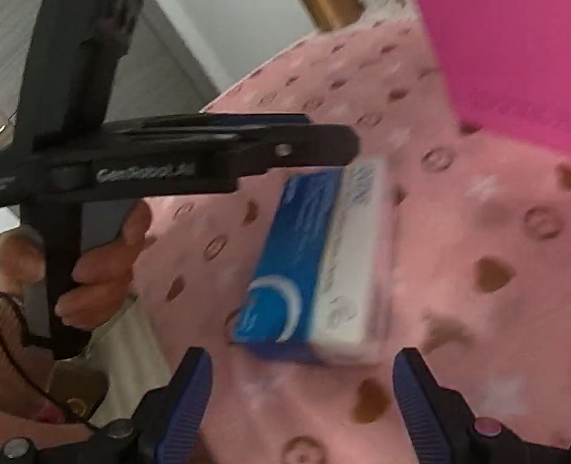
Question: Can you tell how far pixel (562,388) is from the camera (millimeters)? Just the number.
Answer: 95

Question: is pixel (425,403) further away than 40 mm from cam
Write 1 for yes and 0 for no.
Answer: 1

Question: hey which is further back, pixel (68,43) or pixel (195,6)
Answer: pixel (195,6)

Question: the depth at pixel (411,115) (millimeters)? Just the number.
Answer: 241

